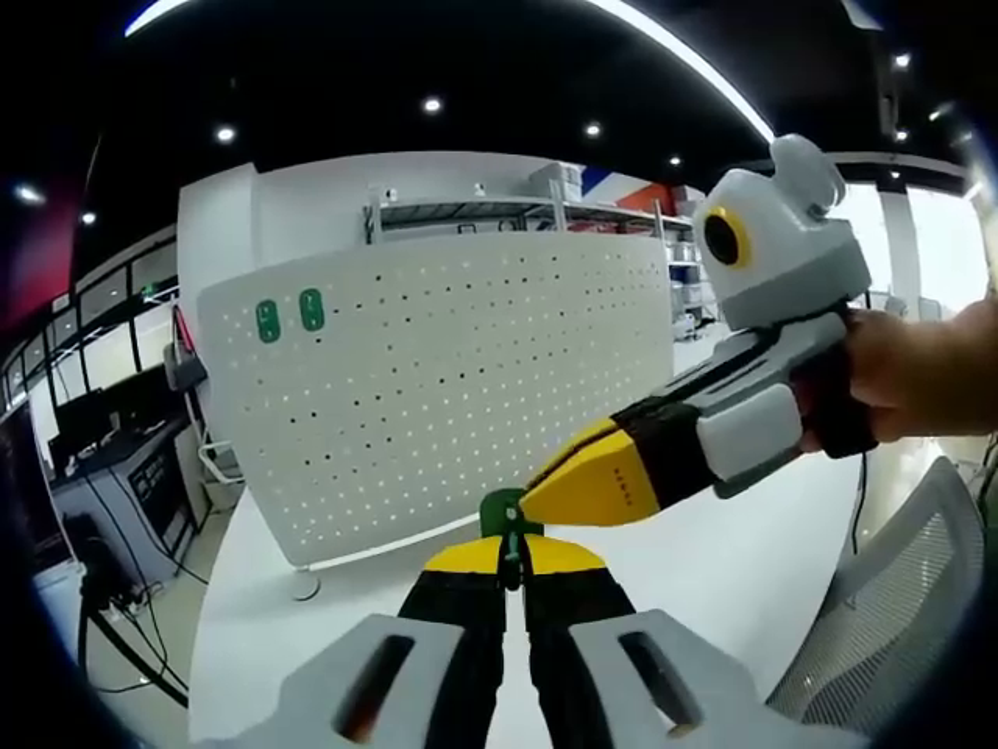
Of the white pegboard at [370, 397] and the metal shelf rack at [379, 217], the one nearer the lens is the white pegboard.
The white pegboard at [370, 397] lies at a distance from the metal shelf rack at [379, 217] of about 1.962 metres.
